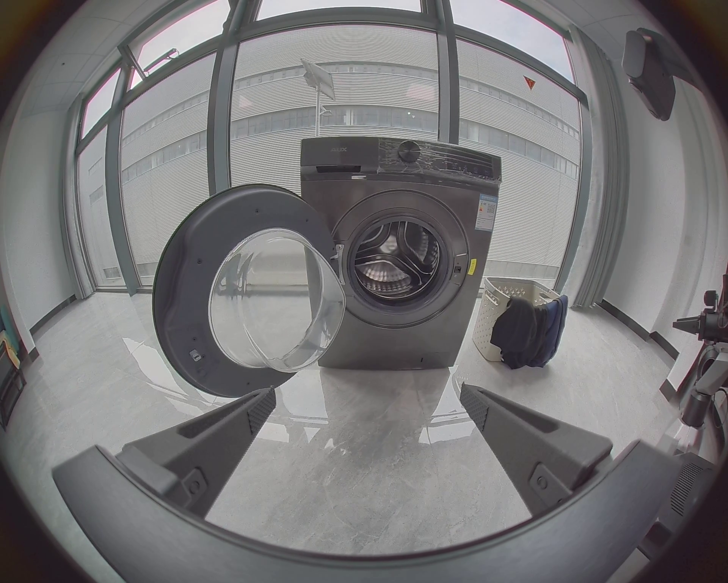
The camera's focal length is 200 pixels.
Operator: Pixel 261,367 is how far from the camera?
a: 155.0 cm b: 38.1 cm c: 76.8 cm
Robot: b
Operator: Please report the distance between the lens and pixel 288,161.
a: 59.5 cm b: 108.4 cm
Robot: b
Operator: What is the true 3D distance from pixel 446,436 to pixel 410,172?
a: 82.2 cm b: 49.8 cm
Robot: a
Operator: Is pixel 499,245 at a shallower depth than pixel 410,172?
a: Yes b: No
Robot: b
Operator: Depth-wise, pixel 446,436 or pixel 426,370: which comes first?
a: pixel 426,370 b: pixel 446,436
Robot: b
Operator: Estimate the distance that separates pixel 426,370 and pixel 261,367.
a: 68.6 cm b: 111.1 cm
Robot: a
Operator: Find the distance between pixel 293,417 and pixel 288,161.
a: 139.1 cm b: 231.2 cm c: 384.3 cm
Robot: a
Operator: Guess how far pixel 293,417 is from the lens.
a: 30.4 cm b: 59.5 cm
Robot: b
